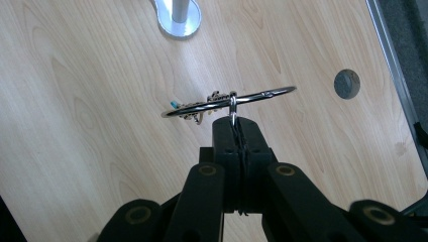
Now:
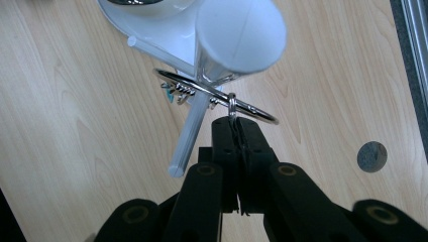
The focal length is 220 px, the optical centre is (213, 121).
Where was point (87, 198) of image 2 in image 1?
[69, 142]
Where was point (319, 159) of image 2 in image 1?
[300, 88]
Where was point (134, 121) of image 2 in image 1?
[114, 57]
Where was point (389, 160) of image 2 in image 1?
[362, 87]
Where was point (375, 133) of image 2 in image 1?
[346, 61]
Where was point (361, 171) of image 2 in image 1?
[340, 98]
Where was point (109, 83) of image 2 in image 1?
[85, 18]
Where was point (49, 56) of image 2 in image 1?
out of view
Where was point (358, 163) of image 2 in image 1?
[336, 90]
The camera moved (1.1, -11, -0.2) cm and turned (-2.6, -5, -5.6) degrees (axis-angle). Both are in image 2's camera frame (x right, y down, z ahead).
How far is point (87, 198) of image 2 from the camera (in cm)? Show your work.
In image 1: (69, 142)
Lens distortion: small
With the camera's turn undone = (69, 142) rotated by (2.6, 5, 5.6) degrees = (94, 119)
Disparity in y = 119 - 198 = -79 px
Pixels from centre = 119 - 121 = -2 px
Depth = (focal length × move down - pixels from centre × move ahead) / disparity = (220 × (-11) - (-2) × (-0.2)) / (-79) = (-2420 - 0.4) / (-79) = -2420.4 / (-79) = 30.6 cm
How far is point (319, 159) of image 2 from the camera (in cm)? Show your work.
In image 1: (300, 88)
Lens distortion: small
With the camera's turn undone = (300, 88) rotated by (2.6, 5, 5.6) degrees = (327, 86)
Disparity in y = 86 - 159 = -73 px
Pixels from centre = 86 - 121 = -35 px
Depth = (focal length × move down - pixels from centre × move ahead) / disparity = (220 × (-11) - (-35) × (-0.2)) / (-73) = (-2420 - 7) / (-73) = -2427 / (-73) = 33.2 cm
